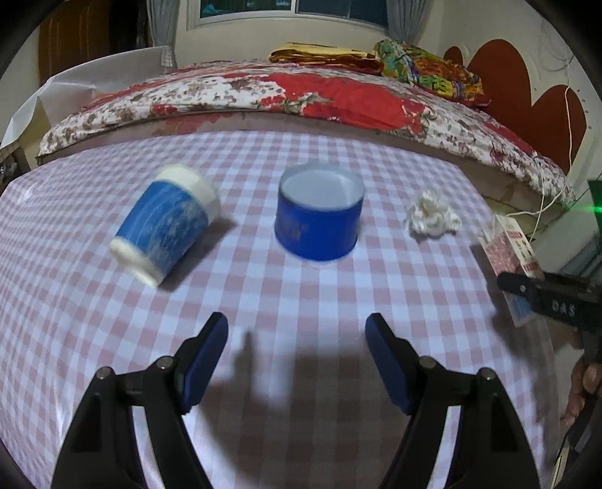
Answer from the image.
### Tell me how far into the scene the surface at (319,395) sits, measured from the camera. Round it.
12cm

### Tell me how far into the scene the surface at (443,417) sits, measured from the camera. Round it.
5cm

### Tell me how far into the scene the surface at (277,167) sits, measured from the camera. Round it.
28cm

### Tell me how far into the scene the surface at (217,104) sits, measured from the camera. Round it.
34cm

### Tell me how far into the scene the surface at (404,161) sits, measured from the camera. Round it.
32cm

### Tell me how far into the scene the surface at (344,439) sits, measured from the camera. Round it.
11cm

